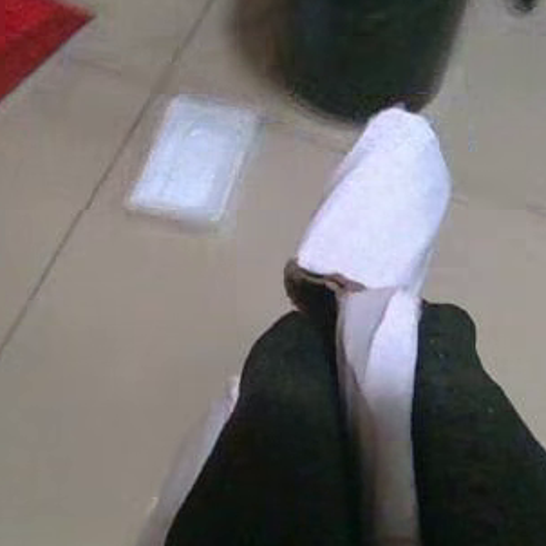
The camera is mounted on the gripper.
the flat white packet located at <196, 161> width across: 0.114m
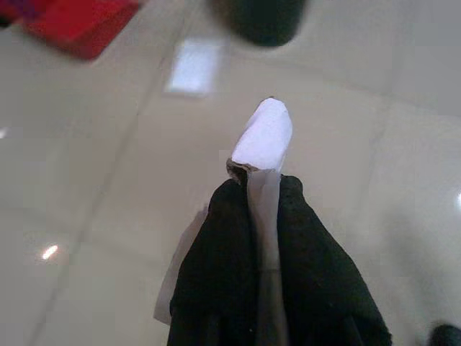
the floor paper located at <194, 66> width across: 0.119m
